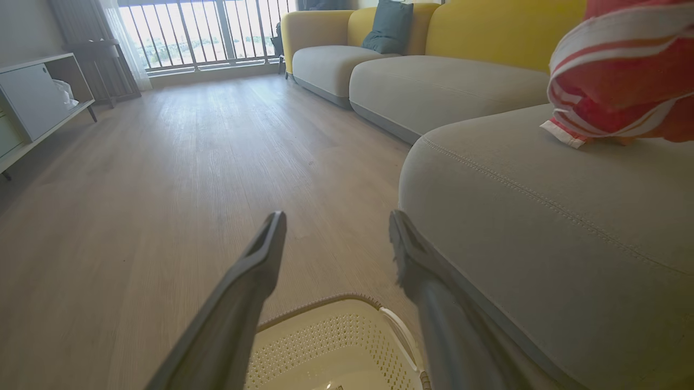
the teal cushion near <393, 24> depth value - 1.90 metres
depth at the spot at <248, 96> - 2.53 metres
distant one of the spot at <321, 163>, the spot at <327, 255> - the spot at <321, 163>
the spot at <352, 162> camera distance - 1.27 metres
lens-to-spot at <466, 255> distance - 0.53 metres
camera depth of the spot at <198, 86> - 3.09 metres
